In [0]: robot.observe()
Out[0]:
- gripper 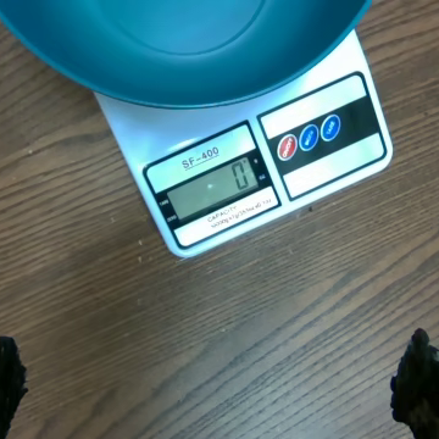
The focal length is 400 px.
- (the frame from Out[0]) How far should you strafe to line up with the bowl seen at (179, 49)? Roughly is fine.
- Left 2 cm
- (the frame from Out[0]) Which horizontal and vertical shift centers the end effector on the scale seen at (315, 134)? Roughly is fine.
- Right 6 cm and up 1 cm
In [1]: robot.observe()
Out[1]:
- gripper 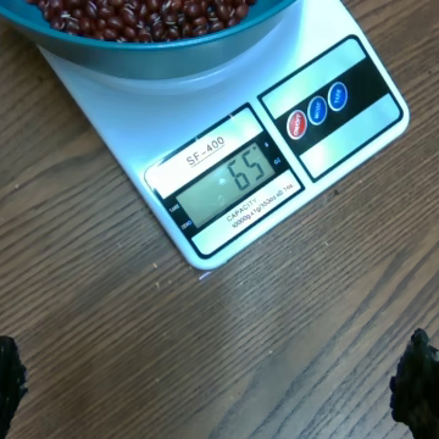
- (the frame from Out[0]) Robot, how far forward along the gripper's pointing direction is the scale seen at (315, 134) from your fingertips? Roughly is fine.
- About 16 cm
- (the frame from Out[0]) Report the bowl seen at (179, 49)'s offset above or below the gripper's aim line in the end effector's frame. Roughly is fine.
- Up 6 cm
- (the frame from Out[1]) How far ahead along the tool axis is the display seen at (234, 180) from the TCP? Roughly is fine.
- About 13 cm
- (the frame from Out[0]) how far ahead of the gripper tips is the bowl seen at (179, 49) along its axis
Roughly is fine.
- About 15 cm
